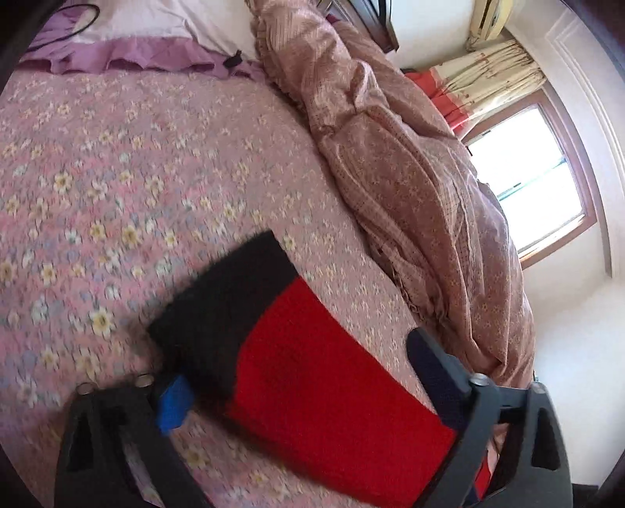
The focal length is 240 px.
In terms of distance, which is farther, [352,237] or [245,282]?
[352,237]

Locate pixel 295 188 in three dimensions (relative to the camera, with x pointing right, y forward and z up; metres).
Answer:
(-0.014, 0.194, 0.062)

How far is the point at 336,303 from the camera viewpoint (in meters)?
0.17

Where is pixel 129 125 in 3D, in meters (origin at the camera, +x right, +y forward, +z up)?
(-0.106, 0.091, 0.079)

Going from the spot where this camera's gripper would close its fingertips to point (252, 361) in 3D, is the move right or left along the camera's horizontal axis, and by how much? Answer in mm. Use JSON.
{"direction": "left", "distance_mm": 26}

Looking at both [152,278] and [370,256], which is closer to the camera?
[152,278]

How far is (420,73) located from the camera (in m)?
1.45

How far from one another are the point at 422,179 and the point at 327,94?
0.590 ft

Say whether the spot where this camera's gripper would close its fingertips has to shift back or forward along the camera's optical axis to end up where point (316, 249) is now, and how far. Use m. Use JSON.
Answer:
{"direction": "forward", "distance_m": 0.048}

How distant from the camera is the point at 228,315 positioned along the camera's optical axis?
94 mm

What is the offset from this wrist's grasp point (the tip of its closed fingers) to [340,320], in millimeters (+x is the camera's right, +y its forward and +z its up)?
(19, 33, -5)

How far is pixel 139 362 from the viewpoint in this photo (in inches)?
2.47

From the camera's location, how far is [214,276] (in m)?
0.10

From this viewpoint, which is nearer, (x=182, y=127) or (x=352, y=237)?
(x=182, y=127)

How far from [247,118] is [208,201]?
0.12m

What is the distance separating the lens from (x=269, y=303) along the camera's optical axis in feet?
0.38

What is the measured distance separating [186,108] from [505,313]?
45.1 cm

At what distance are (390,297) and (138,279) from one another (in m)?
0.22

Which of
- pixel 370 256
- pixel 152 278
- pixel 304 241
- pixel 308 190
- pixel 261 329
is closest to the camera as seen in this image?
pixel 152 278

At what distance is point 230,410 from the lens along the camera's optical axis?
79 millimetres

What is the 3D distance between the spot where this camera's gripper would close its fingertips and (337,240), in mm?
98

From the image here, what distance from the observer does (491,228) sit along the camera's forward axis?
28.1 cm

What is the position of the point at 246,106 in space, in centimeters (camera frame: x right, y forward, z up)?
(-6.6, 19.6, 15.5)

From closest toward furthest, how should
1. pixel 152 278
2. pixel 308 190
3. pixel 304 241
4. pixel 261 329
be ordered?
1. pixel 152 278
2. pixel 261 329
3. pixel 304 241
4. pixel 308 190

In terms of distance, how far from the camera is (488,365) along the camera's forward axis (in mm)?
307

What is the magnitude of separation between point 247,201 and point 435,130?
0.51m

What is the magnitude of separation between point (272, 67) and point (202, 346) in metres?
0.40
